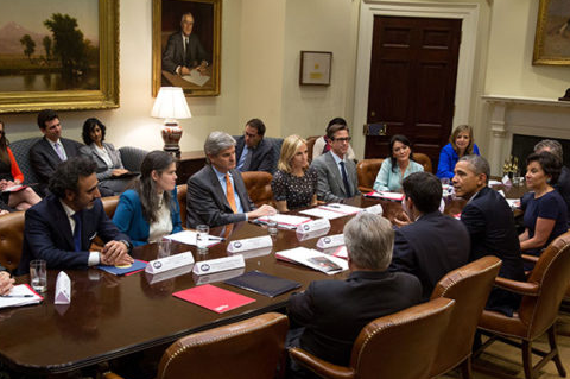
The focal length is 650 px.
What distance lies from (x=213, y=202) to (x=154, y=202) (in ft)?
1.96

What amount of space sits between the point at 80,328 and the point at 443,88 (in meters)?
7.26

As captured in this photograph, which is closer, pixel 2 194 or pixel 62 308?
pixel 62 308

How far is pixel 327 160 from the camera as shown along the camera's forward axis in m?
5.57

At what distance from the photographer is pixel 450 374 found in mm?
4082

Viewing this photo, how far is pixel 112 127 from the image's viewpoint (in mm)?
7116

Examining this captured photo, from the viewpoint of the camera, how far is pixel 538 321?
3706 mm

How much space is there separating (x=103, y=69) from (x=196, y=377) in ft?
17.7

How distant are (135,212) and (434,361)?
74.9 inches

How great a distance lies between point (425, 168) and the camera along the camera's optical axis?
22.4ft

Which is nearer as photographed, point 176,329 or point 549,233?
point 176,329

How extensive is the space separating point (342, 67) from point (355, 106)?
2.24ft

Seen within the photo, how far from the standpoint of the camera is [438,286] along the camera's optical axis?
9.38 ft

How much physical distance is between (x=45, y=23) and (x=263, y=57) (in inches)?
105

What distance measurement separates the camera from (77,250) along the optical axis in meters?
3.35

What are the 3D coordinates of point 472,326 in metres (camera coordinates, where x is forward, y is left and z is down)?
(3.24, -0.92, 0.68)

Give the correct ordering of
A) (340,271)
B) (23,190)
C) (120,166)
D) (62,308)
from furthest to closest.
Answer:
(120,166), (23,190), (340,271), (62,308)

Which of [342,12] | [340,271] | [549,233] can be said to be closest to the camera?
[340,271]

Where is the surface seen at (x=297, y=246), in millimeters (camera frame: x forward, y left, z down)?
(3725, -71, 326)

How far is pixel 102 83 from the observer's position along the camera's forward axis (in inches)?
272

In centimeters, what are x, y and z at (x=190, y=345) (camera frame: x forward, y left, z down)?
(204, 30, 49)

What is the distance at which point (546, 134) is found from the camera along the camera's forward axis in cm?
825

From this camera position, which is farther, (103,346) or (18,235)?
(18,235)
